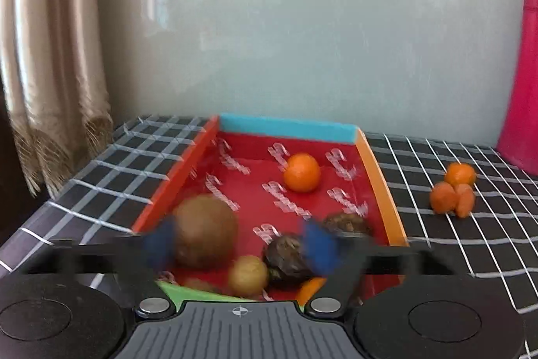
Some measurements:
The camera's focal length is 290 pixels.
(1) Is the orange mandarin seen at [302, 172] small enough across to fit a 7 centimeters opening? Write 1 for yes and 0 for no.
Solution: 1
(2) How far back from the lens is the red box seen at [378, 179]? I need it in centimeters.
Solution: approx. 22.9 centimeters
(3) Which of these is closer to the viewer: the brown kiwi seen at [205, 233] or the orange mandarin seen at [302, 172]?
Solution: the brown kiwi
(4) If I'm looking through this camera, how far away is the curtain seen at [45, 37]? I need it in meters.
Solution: approx. 0.396 meters
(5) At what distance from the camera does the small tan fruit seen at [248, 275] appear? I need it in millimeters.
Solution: approx. 178 millimeters
